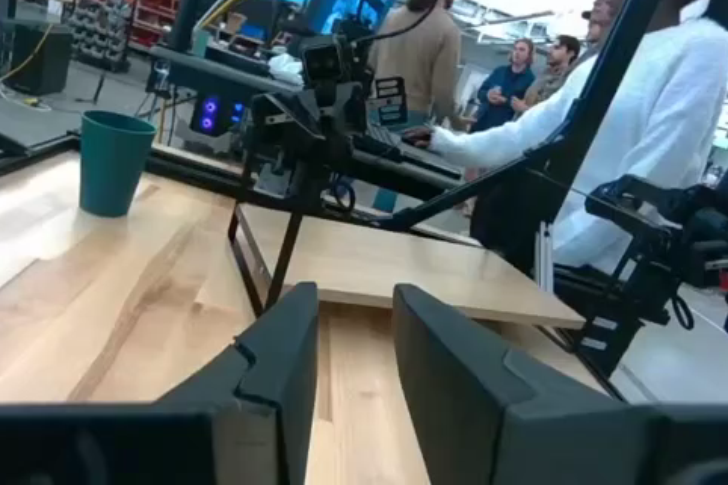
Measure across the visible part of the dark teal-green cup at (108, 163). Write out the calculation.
Physical size ≈ 6.5 cm
Opposite edges: (80, 163), (143, 164)
Size in pixels = √((143 - 80)² + (164 - 163)²) = 63 px
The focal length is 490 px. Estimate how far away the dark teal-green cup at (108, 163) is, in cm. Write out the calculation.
Depth = focal length × physical size / size in pixels = 490 × 6.5 / 63 = 50.6 cm
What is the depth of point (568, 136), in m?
0.715
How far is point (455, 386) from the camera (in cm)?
7.1
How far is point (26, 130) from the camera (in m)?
2.462
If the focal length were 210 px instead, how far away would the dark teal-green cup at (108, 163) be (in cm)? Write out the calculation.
Depth = focal length × physical size / size in pixels = 210 × 6.5 / 63 = 21.7 cm
